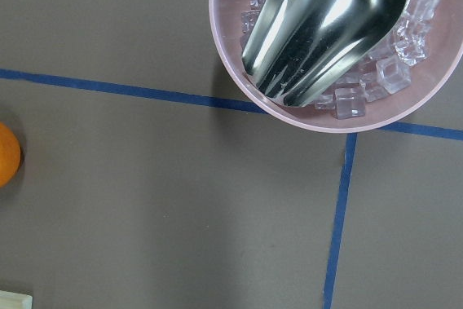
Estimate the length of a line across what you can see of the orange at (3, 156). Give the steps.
Actual size ≈ 6.2 cm
Opposite edges: (3, 124), (3, 185)
Size in the image = 185 − 124 = 61 px
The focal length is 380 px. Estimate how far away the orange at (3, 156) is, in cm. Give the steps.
Depth = focal length × actual size / size in the image = 380 × 6.2 / 61 = 38.6 cm
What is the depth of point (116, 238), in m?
0.400
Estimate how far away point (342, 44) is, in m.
0.307
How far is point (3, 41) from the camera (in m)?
0.394
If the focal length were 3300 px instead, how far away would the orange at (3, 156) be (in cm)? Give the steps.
Depth = focal length × actual size / size in the image = 3300 × 6.2 / 61 = 335.4 cm
